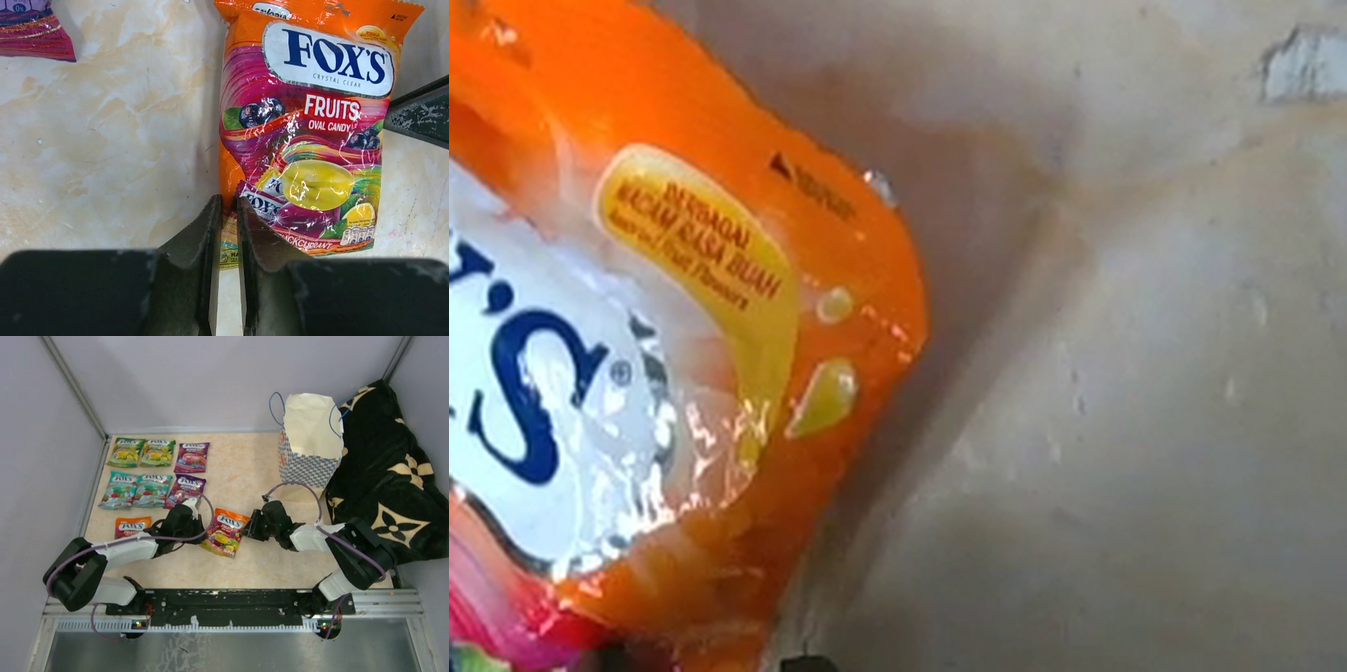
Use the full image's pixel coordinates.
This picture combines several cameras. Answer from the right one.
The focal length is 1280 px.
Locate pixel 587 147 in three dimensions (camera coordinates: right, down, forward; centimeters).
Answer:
(-2.8, -1.7, 11.5)

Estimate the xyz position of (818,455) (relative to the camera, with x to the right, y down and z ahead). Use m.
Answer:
(-0.008, 0.012, 0.123)

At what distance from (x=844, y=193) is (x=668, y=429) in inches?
1.11

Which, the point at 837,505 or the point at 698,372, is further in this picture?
the point at 837,505

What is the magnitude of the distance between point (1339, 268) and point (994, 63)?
0.036 metres

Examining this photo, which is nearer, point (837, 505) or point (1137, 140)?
point (1137, 140)

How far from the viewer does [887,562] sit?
0.139 metres

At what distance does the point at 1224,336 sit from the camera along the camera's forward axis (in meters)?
0.116

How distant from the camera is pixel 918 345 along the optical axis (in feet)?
0.399

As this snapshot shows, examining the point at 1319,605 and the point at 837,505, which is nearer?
the point at 1319,605

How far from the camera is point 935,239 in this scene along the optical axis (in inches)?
5.13

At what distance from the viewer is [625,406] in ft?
0.402

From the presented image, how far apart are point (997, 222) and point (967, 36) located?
17 mm

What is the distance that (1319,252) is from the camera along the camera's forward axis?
11.1 cm

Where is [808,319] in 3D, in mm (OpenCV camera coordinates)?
(-8, -1, 115)

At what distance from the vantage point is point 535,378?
0.126 m

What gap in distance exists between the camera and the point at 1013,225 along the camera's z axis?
0.125 meters

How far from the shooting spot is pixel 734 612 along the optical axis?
133mm

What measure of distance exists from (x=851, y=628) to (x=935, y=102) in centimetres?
5.8

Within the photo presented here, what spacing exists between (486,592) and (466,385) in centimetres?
2.4

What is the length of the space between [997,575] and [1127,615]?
0.047 feet
